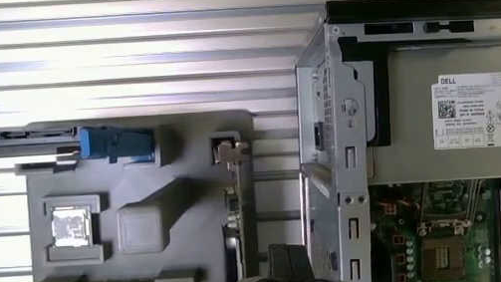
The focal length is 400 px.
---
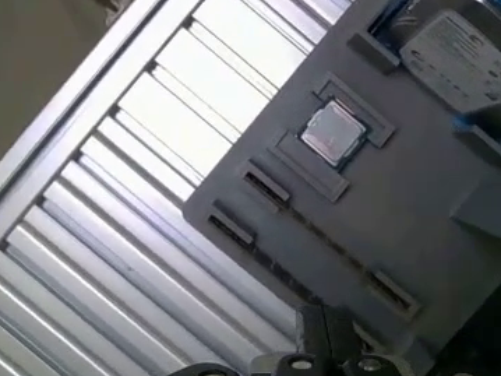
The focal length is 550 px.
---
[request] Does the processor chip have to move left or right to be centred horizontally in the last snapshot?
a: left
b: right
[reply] a: left
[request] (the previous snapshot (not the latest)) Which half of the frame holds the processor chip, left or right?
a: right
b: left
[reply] b: left
